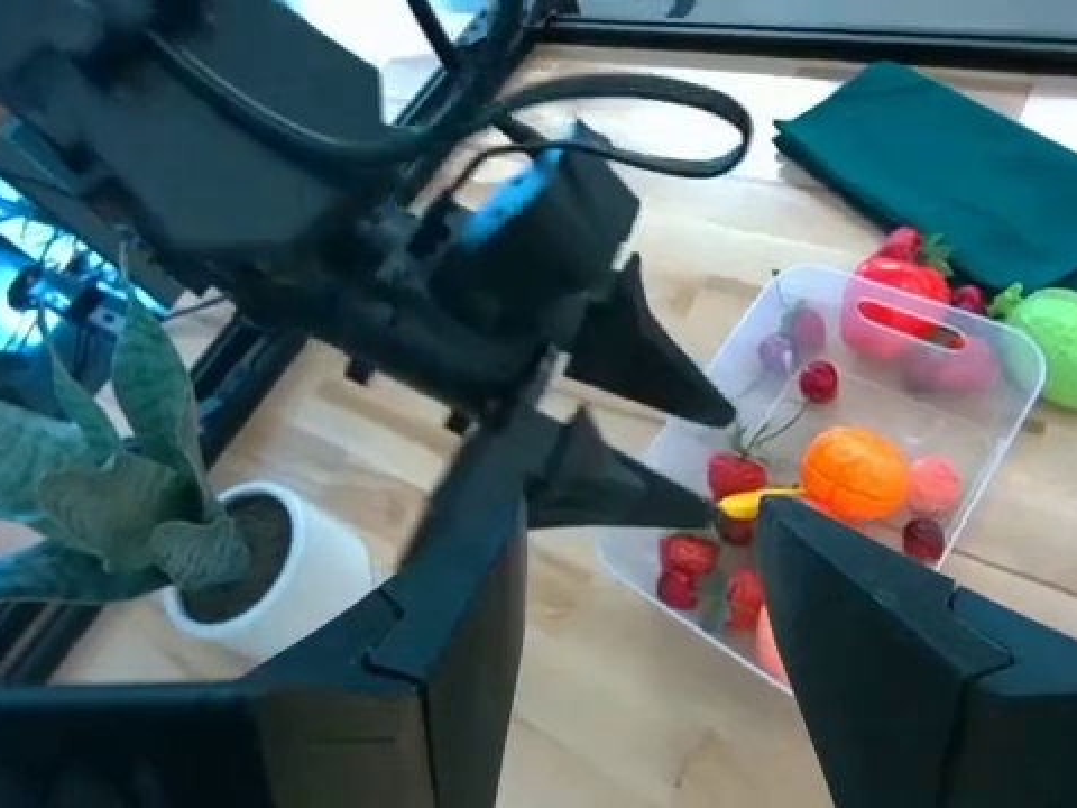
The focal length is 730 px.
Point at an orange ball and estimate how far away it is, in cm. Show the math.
Location: (855, 467)
Endpoints: (802, 473), (907, 473)
Span in pixels = 907 - 802 = 105 px
Physical span: about 5.0 cm
Depth = focal length * physical span / span in pixels = 730 * 5.0 / 105 = 34.8 cm
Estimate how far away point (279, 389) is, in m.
0.59
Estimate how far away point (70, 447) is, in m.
0.35
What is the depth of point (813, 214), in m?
0.51
